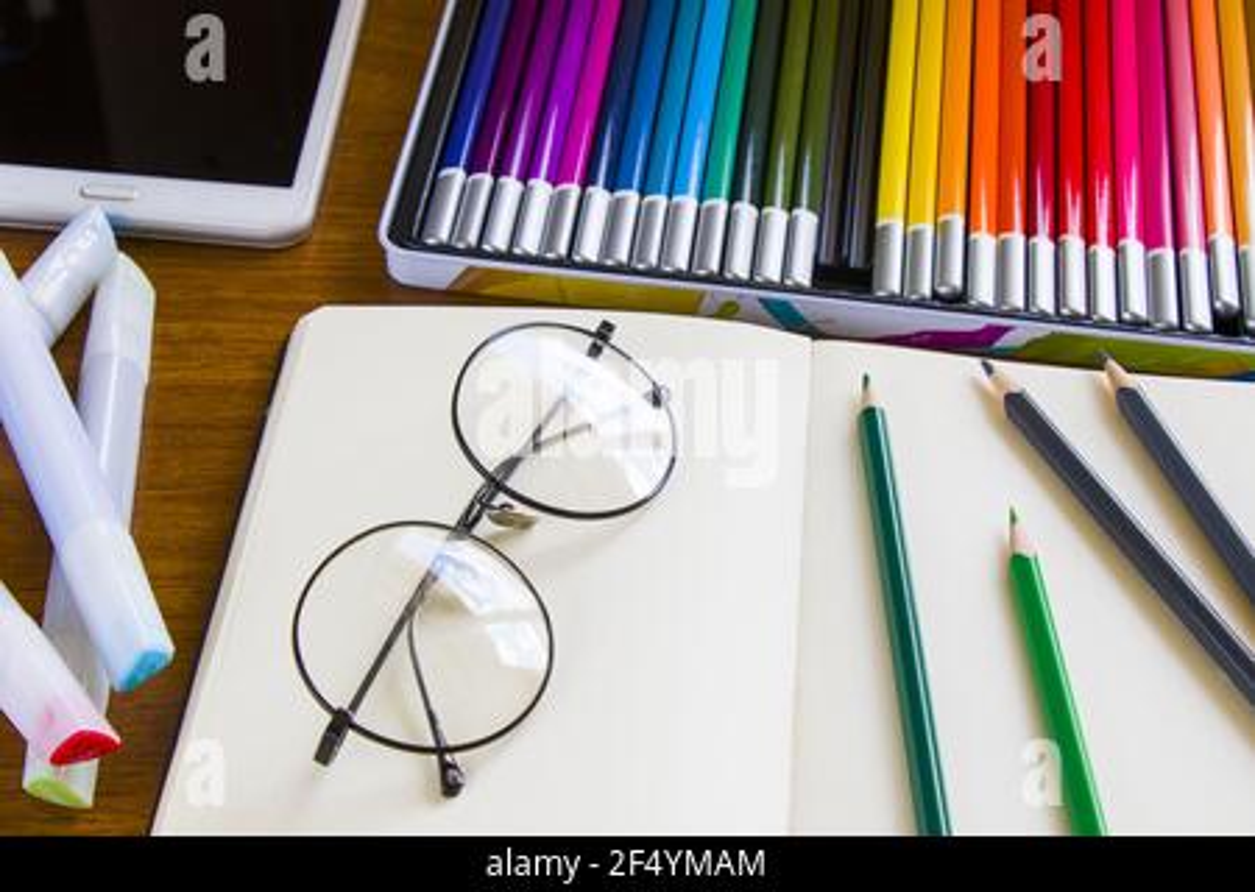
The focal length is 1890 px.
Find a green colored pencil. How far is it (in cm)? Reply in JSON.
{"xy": [904, 623], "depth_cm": 44.4}
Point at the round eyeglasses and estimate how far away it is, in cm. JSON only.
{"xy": [455, 586], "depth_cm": 45.6}
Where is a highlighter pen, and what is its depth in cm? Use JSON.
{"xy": [118, 464], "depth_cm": 46.0}
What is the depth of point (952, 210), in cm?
50.6
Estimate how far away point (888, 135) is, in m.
0.518
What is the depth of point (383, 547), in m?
0.453
